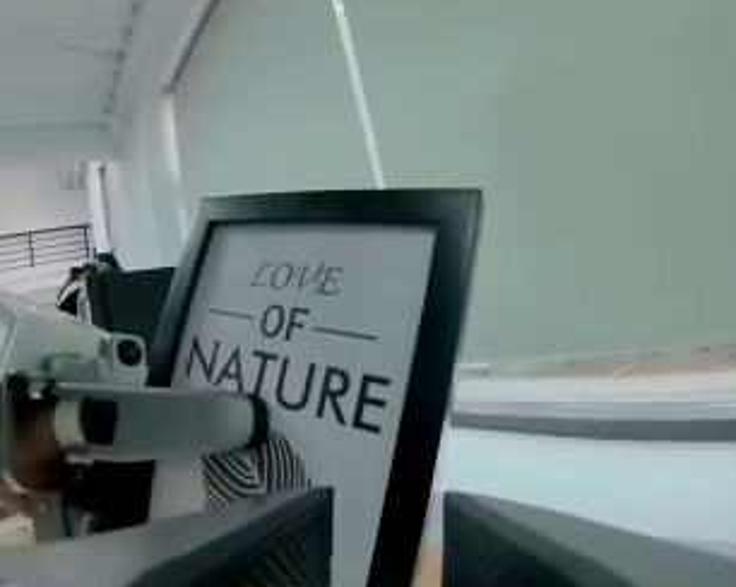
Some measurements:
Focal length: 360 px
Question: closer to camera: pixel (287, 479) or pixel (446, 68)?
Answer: Pixel (287, 479)

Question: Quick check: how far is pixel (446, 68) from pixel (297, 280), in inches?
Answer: Around 31.1 inches

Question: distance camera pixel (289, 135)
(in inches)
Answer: Around 46.7 inches

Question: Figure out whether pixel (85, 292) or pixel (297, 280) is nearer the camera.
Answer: Pixel (297, 280)

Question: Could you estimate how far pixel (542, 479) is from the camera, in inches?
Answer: Around 24.5 inches

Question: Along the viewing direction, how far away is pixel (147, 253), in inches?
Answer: Around 90.1 inches

